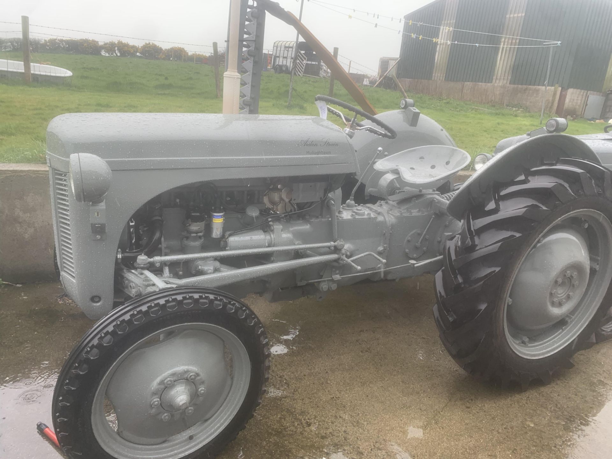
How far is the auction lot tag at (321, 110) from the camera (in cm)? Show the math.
Edge pixels: (319, 100), (326, 119)
Actual size ~ 11.8 cm
Apparent size = sqrt((326 - 319)**2 + (119 - 100)**2) = 20 px
Focal length ~ 430 px
Distance from the camera = focal length * actual size / apparent size = 430 * 11.8 / 20 = 253.7 cm
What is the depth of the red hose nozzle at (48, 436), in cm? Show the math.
Edge pixels: (36, 423), (60, 445)
Actual size ~ 13.3 cm
Apparent size = sqrt((60 - 36)**2 + (445 - 423)**2) = 33 px
Distance from the camera = focal length * actual size / apparent size = 430 * 13.3 / 33 = 173.3 cm
